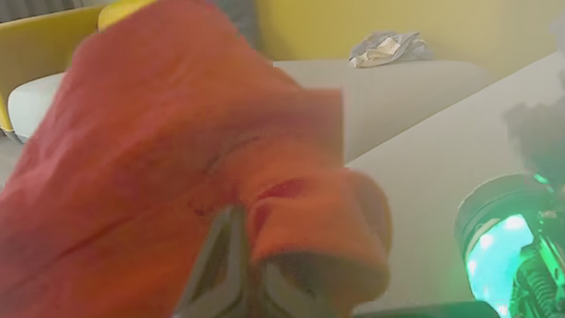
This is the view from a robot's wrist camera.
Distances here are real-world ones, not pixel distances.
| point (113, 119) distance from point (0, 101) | 297 cm |
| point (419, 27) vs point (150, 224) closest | Point (150, 224) |
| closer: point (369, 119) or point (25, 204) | Point (25, 204) |
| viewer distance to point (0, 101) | 268 cm |
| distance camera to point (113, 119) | 11 cm |
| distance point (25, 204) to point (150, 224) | 3 cm |
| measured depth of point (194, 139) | 10 cm |
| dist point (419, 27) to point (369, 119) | 54 cm |
